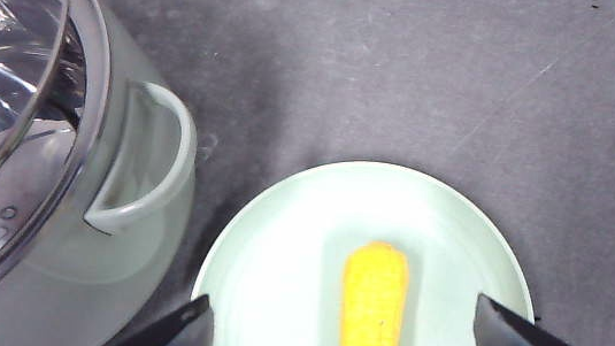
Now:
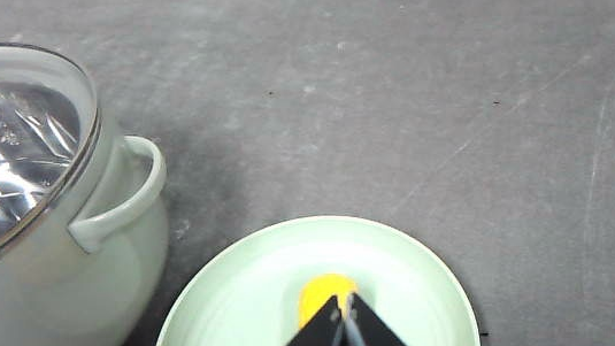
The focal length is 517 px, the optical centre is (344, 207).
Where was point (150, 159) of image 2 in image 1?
[174, 115]
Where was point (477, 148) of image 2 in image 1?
[562, 74]
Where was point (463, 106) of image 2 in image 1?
[554, 7]
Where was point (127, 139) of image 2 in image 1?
[146, 86]
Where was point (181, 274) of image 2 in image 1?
[210, 205]
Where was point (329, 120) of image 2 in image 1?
[384, 8]
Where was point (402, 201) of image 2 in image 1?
[464, 139]
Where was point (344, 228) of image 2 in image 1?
[395, 178]
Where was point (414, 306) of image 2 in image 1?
[464, 279]
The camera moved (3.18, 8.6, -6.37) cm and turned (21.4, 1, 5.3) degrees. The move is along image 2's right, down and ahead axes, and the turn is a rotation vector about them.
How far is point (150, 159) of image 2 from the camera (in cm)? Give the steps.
In image 1: (174, 115)
Lens distortion: small
Without the rotation = (174, 115) rotated by (-21.4, -1, -5.3) degrees = (163, 327)
Parallax in y = 327 − 159 = 168 px
Pixels from centre = 327 − 207 = 120 px
Depth = (focal length × move down − pixels from centre × move ahead) / parallax = (517 × 8.6 − 120 × (-6.37)) / 168 = (4446.2 − (-764.4)) / 168 = 5210.6 / 168 = 31.0 cm
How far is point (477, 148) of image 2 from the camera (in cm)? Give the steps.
In image 1: (562, 74)
Lens distortion: small
Without the rotation = (562, 74) rotated by (-21.4, -1, -5.3) degrees = (541, 252)
Parallax in y = 252 − 148 = 104 px
Pixels from centre = 252 − 207 = 45 px
Depth = (focal length × move down − pixels from centre × move ahead) / parallax = (517 × 8.6 − 45 × (-6.37)) / 104 = (4446.2 − (-286.65)) / 104 = 4732.85 / 104 = 45.5 cm
